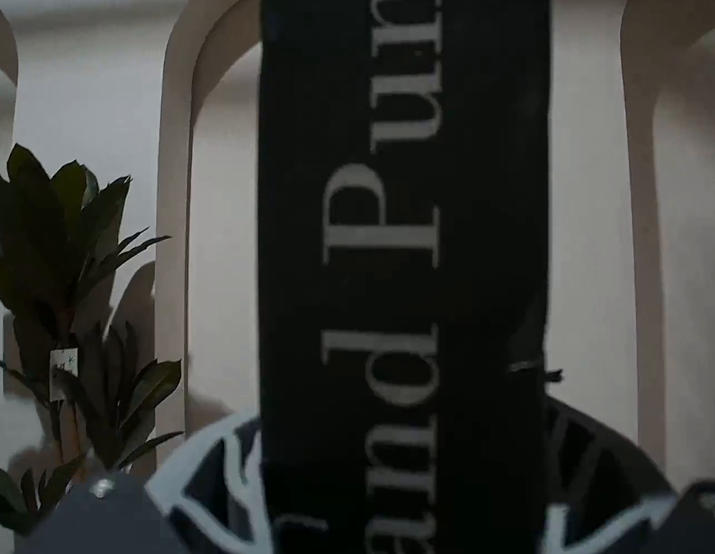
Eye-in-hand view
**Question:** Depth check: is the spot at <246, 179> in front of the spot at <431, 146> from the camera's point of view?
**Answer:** no

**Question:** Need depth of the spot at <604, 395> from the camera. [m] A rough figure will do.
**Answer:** 1.3 m

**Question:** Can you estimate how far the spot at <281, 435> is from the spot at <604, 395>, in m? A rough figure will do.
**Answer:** 1.4 m

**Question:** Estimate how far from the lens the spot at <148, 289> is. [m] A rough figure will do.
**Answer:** 1.5 m

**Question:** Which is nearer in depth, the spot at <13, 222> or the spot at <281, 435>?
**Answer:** the spot at <281, 435>

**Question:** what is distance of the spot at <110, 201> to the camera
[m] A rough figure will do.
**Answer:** 1.3 m

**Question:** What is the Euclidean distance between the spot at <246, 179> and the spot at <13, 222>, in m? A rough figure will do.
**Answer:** 0.7 m

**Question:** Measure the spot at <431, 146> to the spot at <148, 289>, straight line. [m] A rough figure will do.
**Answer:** 1.5 m

